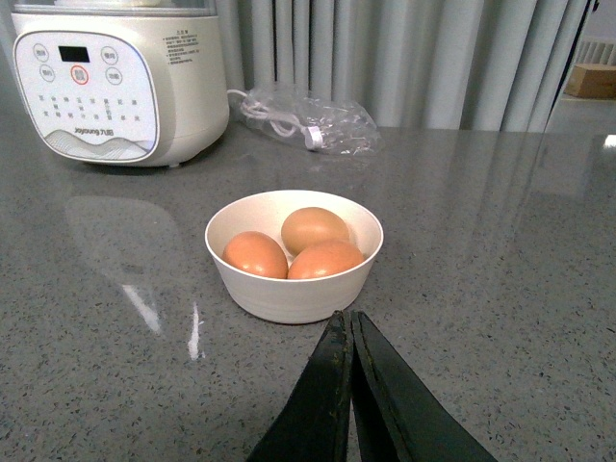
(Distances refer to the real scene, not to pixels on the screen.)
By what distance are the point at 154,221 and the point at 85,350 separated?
0.158 m

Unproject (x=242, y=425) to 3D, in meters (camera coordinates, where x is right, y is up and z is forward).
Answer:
(-0.033, -0.094, 0.188)

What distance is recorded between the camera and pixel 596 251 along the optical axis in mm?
329

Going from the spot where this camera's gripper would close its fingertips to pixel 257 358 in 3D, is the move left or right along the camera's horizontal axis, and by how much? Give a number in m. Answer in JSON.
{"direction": "left", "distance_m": 0.038}

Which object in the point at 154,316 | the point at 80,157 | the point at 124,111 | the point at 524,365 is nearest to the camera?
the point at 524,365

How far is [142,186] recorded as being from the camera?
42.8 cm

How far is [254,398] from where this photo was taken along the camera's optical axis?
7.91 inches

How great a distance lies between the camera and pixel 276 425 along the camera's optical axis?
63 millimetres

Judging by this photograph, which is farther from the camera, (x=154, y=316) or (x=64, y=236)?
(x=64, y=236)

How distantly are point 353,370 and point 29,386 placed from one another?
21.1cm

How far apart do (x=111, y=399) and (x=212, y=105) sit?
373 millimetres

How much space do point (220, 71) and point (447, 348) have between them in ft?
1.450

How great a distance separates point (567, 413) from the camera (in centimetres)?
19.7

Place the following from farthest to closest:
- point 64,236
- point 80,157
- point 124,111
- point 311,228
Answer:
1. point 80,157
2. point 124,111
3. point 64,236
4. point 311,228

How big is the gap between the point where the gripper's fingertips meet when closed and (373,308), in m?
0.168

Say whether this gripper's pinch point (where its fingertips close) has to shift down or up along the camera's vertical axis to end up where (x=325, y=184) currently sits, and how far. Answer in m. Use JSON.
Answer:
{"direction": "up", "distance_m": 0.082}

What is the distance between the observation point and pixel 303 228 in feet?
0.917

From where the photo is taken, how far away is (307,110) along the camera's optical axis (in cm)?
54.3

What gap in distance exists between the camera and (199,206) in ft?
1.278

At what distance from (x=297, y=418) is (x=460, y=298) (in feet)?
0.771

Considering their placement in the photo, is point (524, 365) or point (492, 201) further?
point (492, 201)

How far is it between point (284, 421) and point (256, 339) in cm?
17.8

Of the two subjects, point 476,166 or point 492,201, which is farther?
point 476,166

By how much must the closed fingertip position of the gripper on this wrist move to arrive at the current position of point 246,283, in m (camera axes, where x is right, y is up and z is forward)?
(-0.043, -0.005, 0.120)

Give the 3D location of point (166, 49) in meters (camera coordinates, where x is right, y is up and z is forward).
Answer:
(-0.147, 0.191, 0.390)

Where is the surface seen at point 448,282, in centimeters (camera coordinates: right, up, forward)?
(10.5, -3.5, 28.8)

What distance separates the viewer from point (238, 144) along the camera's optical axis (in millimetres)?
560
